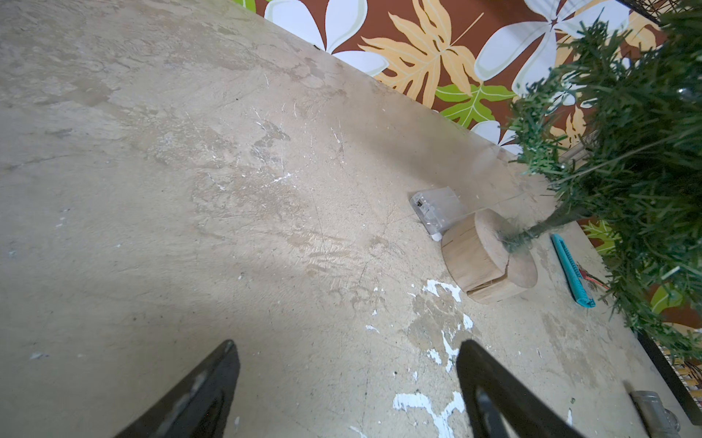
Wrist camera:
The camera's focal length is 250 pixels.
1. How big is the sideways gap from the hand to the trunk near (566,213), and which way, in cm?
right: 18.2
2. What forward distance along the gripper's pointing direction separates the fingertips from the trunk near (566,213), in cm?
12.2
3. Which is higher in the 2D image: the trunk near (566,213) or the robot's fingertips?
the trunk near (566,213)
